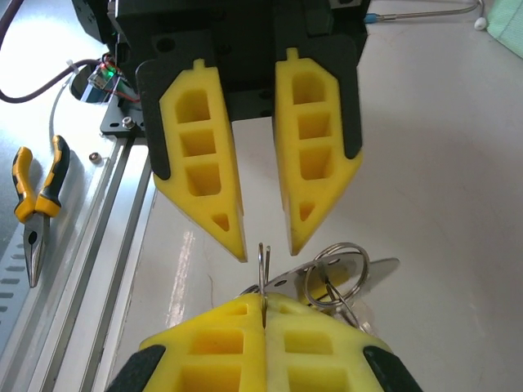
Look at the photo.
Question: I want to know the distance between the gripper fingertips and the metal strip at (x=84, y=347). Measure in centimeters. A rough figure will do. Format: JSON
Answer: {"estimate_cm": 21}

